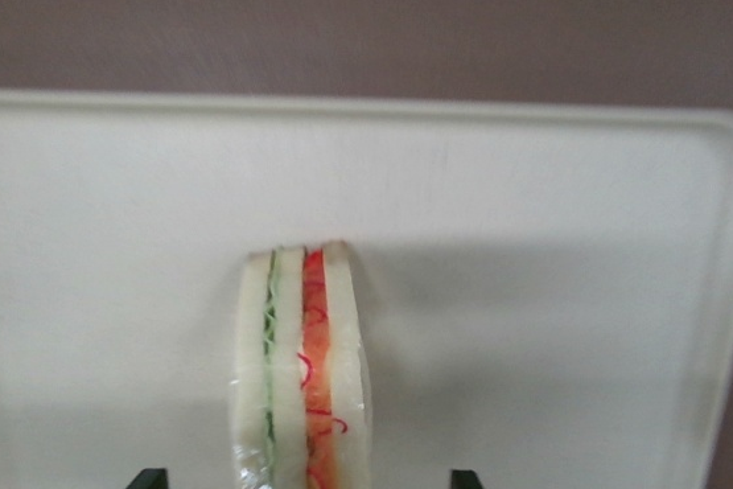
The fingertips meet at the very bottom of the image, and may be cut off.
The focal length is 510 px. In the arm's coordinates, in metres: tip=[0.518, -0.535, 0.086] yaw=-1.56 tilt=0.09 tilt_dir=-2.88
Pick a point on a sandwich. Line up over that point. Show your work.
Sandwich: at (308, 415)
Where the gripper would land: (314, 459)
Error right in the picture: about -0.003 m
Error up in the picture: about 0.012 m
Picture right, in the arm's axes = (cos(yaw), sin(yaw)) = (cos(-1.56), sin(-1.56)) = (0.011, -1.000)
Picture up, in the arm's axes = (-sin(yaw), cos(yaw)) = (1.000, 0.011)
Move = error right * picture right + error up * picture up = -0.003 * (0.011, -1.000) + 0.012 * (1.000, 0.011) = (0.012, 0.003) m
New position = tip + move = (0.518, -0.535) + (0.012, 0.003) = (0.530, -0.532) m
Length of the move = sqrt(0.012^2 + 0.003^2) = 0.012 m
Lined up before moving (within 0.02 m)? 0.012 < 0.02, so yes
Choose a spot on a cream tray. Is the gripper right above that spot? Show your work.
Cream tray: at (559, 298)
Where the gripper would land: (314, 459)
Error right in the picture: about 0.115 m
Error up in the picture: about 0.037 m
Picture right, in the arm's axes = (cos(yaw), sin(yaw)) = (cos(-1.56), sin(-1.56)) = (0.011, -1.000)
Picture up, in the arm's axes = (-sin(yaw), cos(yaw)) = (1.000, 0.011)
Move = error right * picture right + error up * picture up = 0.115 * (0.011, -1.000) + 0.037 * (1.000, 0.011) = (0.038, -0.115) m
New position = tip + move = (0.518, -0.535) + (0.038, -0.115) = (0.556, -0.650) m
Length of the move = sqrt(0.038^2 + (-0.115)^2) = 0.121 m
Lined up (within 0.02 m)? 0.121 >= 0.02, so no
